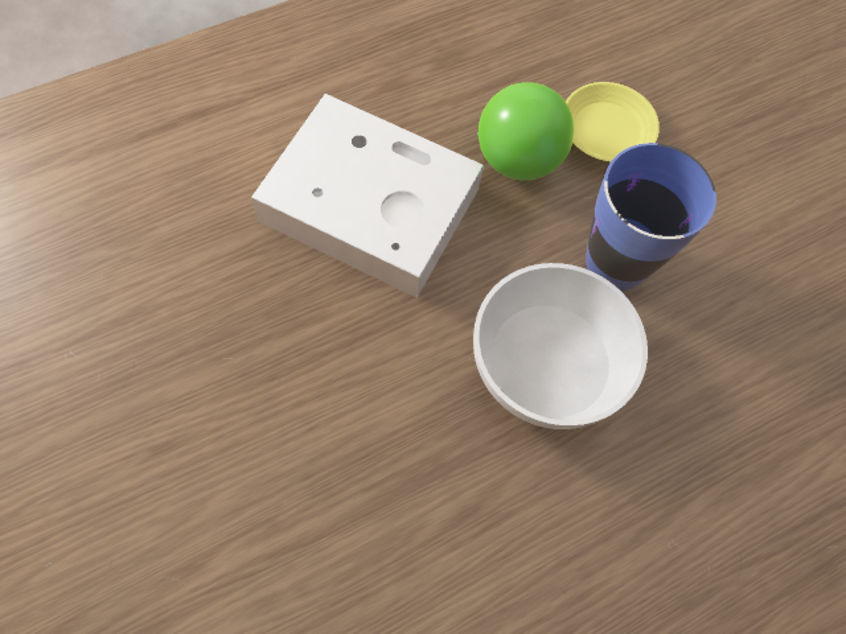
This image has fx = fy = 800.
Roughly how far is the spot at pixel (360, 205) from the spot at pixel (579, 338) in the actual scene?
146 mm
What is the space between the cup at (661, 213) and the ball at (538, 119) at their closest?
38 mm
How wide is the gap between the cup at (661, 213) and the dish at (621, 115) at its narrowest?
44 mm
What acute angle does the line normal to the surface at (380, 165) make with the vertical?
0°
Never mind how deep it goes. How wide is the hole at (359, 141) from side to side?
9 mm
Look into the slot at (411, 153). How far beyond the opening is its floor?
5 mm
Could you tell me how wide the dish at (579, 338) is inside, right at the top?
87 mm
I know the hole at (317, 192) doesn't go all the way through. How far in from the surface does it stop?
3 mm
